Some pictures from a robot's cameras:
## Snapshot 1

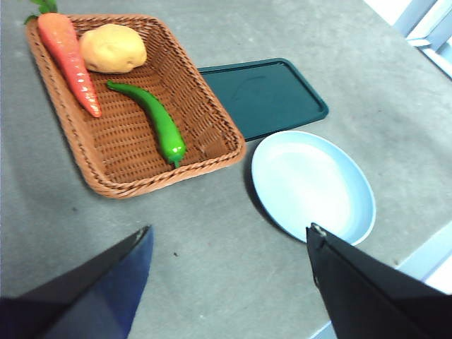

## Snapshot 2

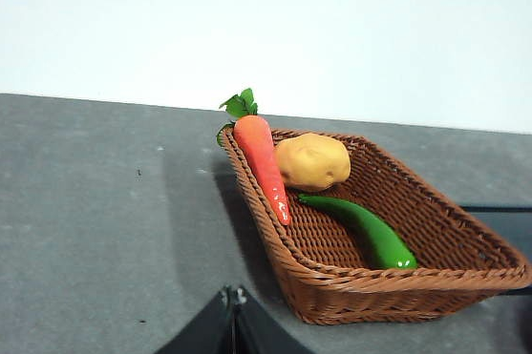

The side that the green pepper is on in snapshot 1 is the left.
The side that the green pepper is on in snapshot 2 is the right.
